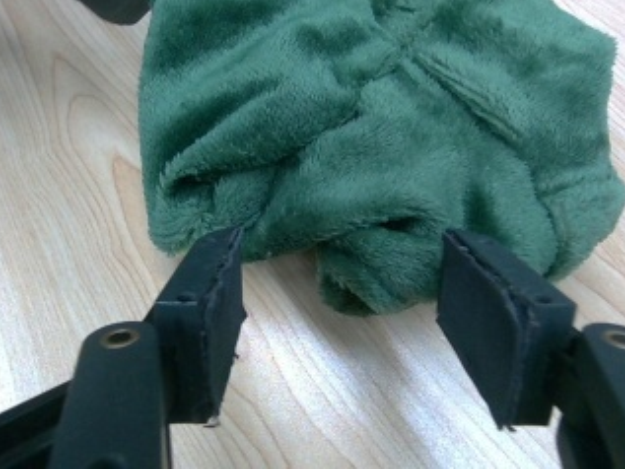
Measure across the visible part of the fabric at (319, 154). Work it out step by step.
True span ≈ 13.7 cm
Edges: (142, 154), (608, 154)
Span in the image = 608 - 142 = 466 px
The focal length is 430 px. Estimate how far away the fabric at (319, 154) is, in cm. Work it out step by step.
Depth = focal length × true span / span in the image = 430 × 13.7 / 466 = 12.6 cm
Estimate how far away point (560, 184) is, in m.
0.124
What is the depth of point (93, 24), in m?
0.215
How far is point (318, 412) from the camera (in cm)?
13.8
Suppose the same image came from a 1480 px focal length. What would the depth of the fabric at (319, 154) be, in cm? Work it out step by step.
Depth = focal length × true span / span in the image = 1480 × 13.7 / 466 = 43.5 cm
